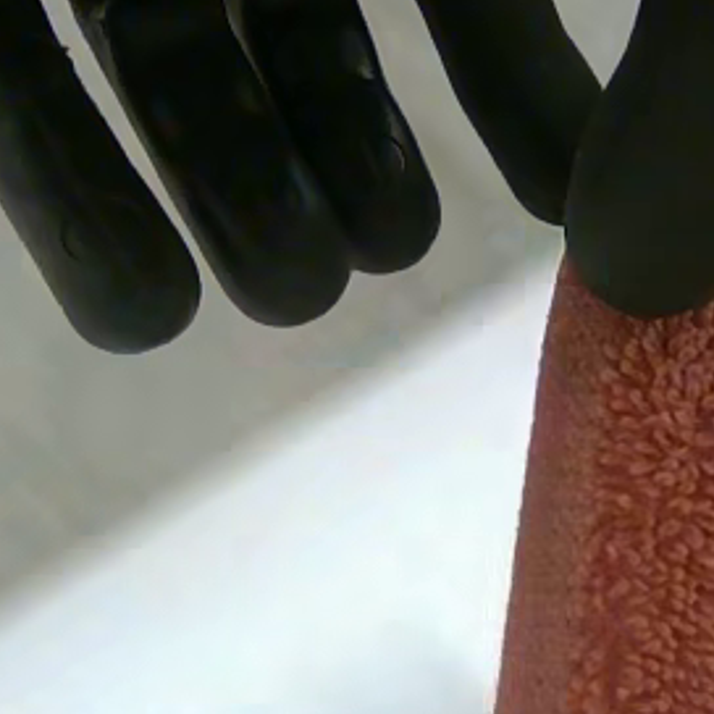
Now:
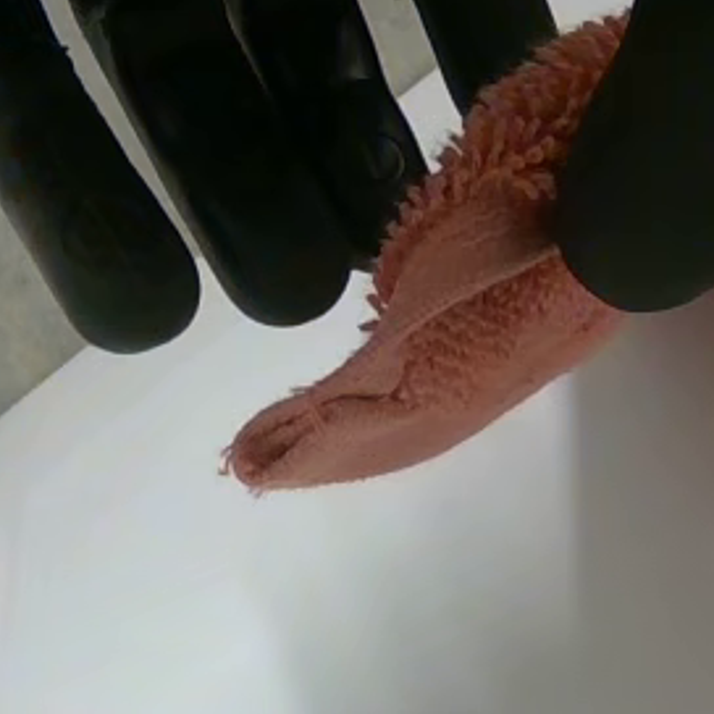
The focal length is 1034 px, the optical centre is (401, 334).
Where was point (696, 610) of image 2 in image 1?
out of view
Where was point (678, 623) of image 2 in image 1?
out of view
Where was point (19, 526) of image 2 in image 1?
out of view
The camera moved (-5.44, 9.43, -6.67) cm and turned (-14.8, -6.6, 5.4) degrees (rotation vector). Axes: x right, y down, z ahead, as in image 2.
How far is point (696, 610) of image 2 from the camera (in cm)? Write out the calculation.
In image 1: out of view, so can't triangulate
Depth: about 20.4 cm
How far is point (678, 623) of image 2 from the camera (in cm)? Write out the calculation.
In image 1: out of view, so can't triangulate
Depth: about 20.4 cm
